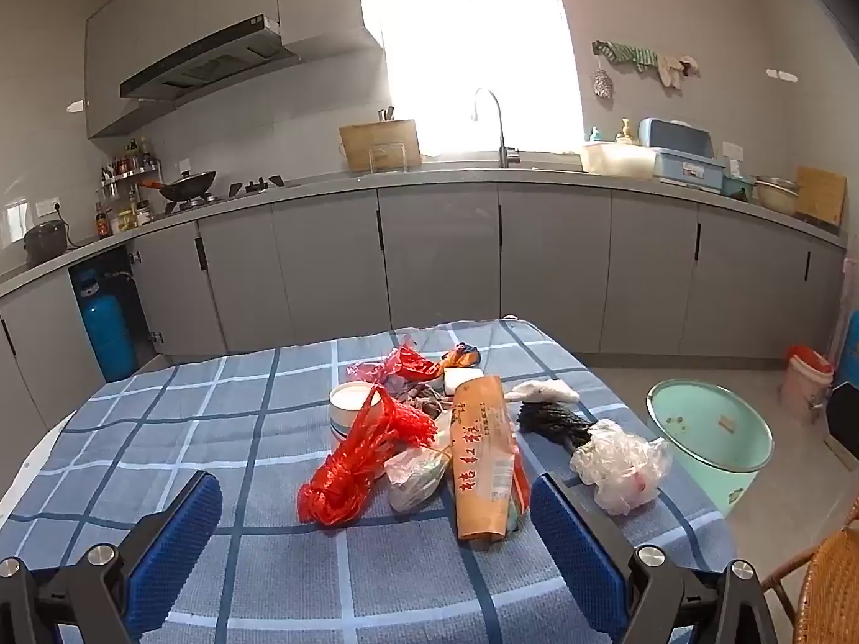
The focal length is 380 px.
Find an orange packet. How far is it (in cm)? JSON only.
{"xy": [482, 427], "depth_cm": 35.2}
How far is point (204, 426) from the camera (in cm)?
50.6
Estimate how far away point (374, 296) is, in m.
1.480
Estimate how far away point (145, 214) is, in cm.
169.8
